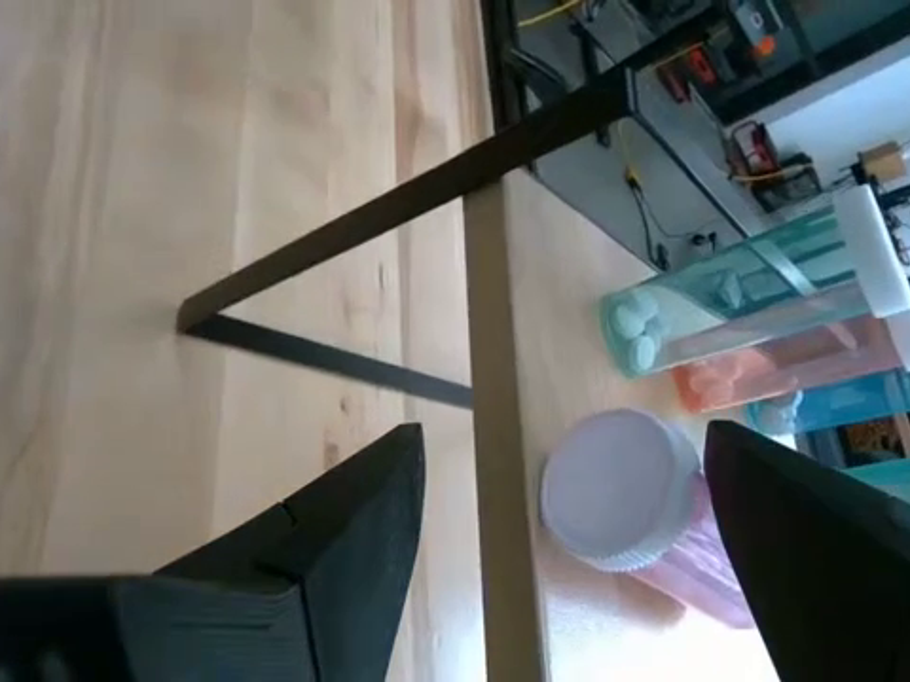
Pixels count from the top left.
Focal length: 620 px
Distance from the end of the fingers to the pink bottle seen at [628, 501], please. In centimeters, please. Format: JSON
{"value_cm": 1.3}
